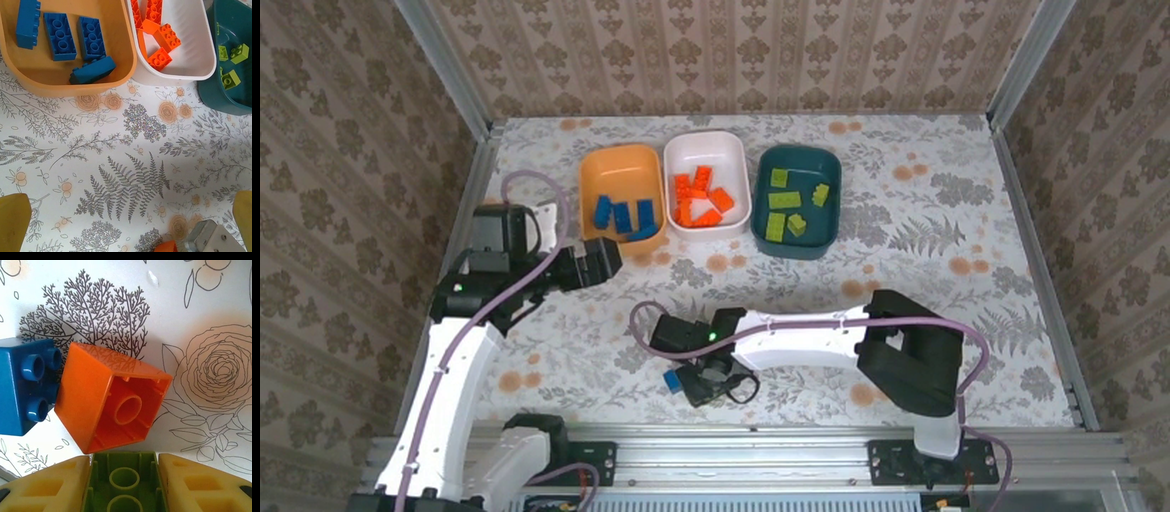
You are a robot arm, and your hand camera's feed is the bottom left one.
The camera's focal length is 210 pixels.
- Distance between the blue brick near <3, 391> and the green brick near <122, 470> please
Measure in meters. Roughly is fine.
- 0.06 m.
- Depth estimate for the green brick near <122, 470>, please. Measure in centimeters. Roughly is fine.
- 9 cm.
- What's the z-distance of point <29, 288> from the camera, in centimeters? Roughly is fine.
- 8 cm.
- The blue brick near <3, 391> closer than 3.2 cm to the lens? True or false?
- False.
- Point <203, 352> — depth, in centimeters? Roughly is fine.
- 9 cm.
